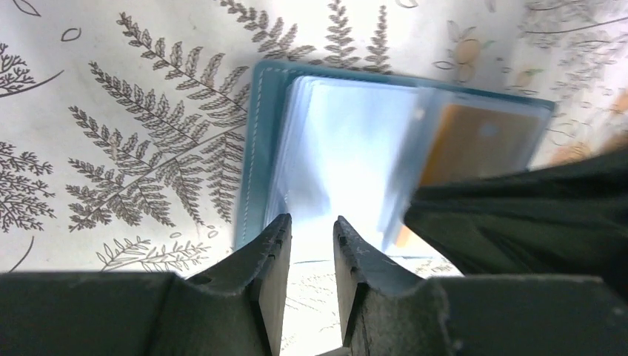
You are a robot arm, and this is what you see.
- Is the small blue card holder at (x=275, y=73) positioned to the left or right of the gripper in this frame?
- Left.
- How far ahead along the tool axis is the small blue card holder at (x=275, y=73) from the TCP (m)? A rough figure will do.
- 0.03 m.
